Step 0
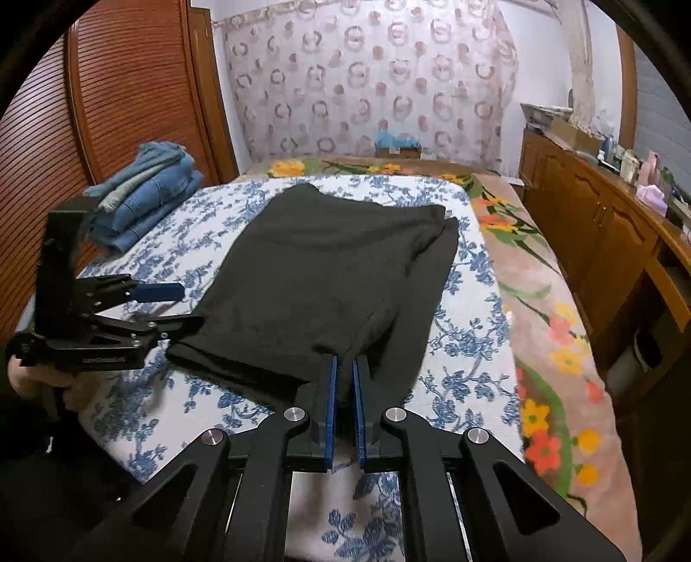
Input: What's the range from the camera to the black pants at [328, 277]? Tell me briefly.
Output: Somewhere near 22.0 cm.
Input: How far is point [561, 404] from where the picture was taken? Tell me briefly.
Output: Roughly 33.9 cm.
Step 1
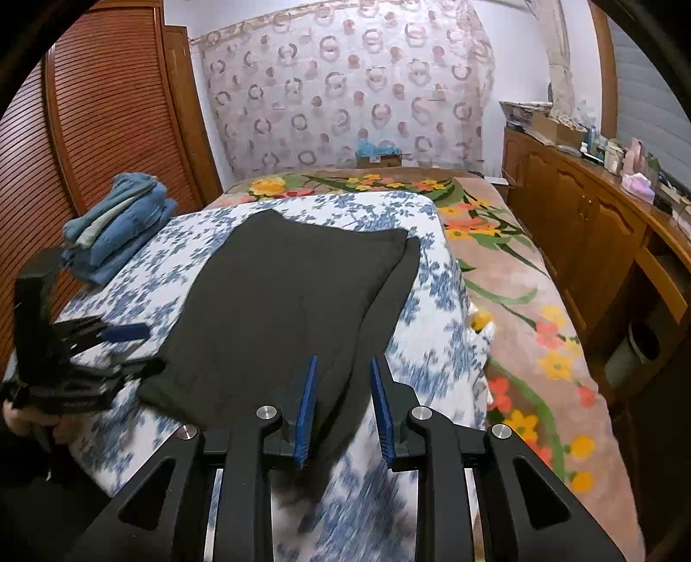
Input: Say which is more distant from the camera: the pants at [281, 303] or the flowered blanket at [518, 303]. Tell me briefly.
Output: My answer is the flowered blanket.
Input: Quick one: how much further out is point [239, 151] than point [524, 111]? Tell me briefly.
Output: 79.5 cm farther.
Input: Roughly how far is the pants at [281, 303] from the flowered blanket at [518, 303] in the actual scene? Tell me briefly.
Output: Close to 55.4 cm.
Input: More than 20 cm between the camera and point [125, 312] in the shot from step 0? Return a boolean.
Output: true
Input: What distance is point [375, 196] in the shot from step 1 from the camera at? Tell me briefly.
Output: 39.2 cm or so.
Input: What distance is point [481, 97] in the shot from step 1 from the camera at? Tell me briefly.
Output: The depth is 131.0 cm.
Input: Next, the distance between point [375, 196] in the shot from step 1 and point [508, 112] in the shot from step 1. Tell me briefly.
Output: roughly 187.7 cm
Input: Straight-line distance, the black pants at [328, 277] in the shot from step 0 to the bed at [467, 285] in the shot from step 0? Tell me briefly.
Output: It comes to 11.7 cm.
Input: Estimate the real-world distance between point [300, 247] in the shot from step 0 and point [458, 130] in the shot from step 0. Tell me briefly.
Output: It's about 192.2 cm.
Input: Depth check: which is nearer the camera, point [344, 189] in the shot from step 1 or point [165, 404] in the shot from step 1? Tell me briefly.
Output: Point [165, 404] in the shot from step 1 is closest.
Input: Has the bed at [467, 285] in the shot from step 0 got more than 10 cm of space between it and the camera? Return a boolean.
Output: true
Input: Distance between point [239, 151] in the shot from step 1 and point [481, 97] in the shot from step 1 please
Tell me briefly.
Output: Roughly 192.9 cm in a straight line.
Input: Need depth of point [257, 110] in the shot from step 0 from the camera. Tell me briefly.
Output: The camera is 175.1 cm from point [257, 110] in the shot from step 0.
